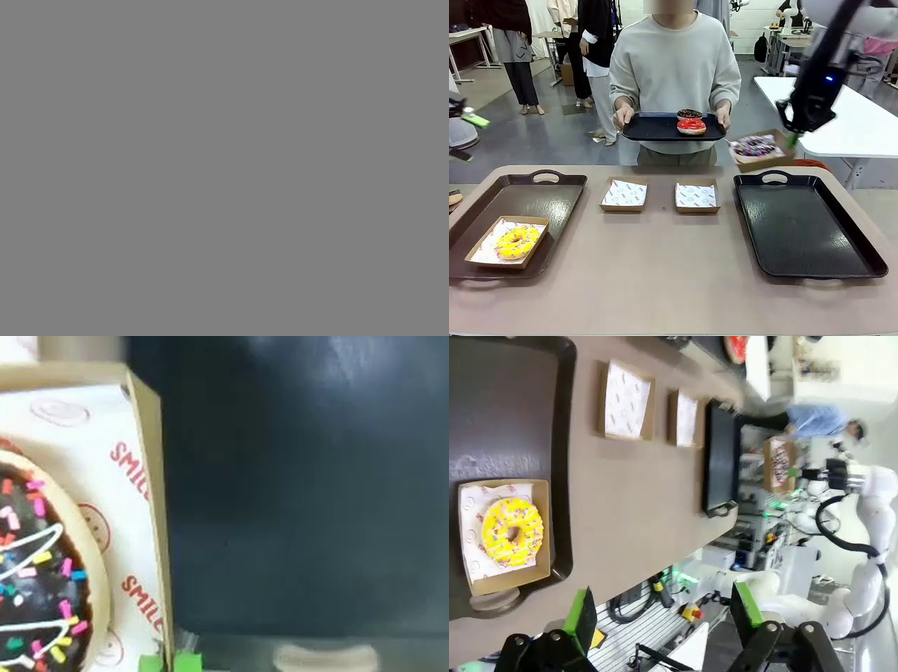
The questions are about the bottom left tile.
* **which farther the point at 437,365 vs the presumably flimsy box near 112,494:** The point at 437,365
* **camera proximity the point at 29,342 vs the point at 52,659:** The point at 52,659
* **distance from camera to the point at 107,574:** 15 centimetres
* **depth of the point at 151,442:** 14 centimetres
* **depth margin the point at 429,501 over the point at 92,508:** 23 centimetres
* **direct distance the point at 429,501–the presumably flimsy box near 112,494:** 29 centimetres
